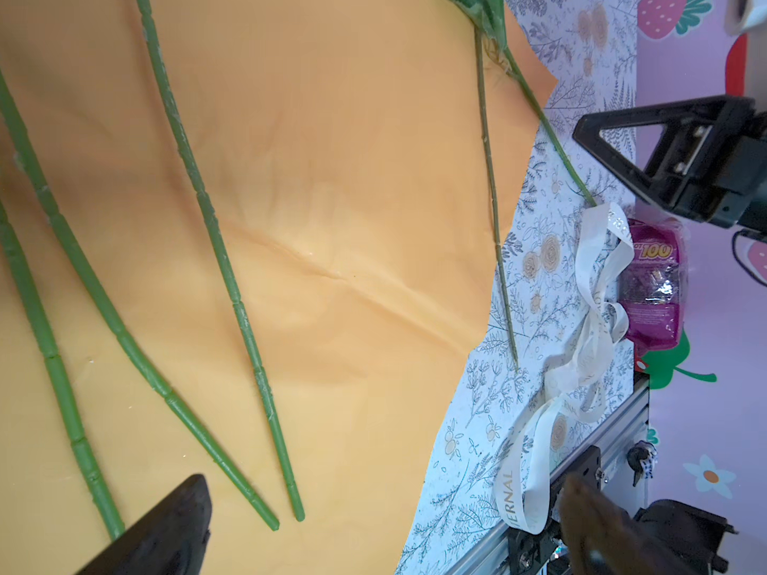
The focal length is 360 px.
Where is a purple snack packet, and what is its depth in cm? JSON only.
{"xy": [652, 283], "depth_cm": 45.8}
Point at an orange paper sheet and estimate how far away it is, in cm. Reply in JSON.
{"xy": [318, 53], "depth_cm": 20.8}
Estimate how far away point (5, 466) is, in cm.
14.1
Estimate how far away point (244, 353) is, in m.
0.19
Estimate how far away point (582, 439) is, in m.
0.46
